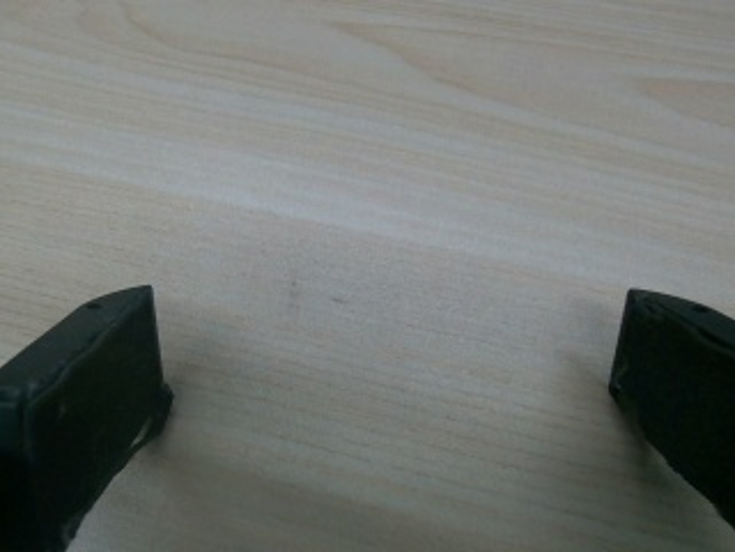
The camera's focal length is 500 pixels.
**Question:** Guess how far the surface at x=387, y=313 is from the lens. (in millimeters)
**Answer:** Maybe 107 millimeters.

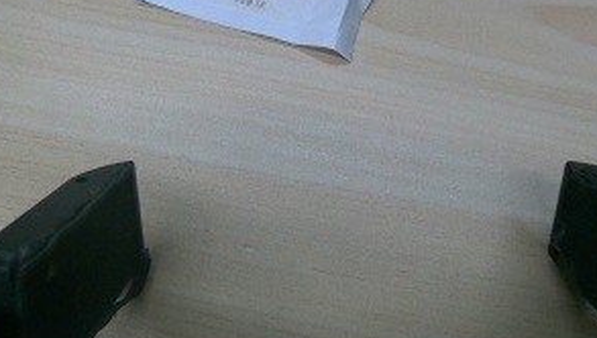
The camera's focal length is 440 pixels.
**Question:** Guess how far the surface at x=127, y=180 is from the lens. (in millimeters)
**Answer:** Maybe 76 millimeters.

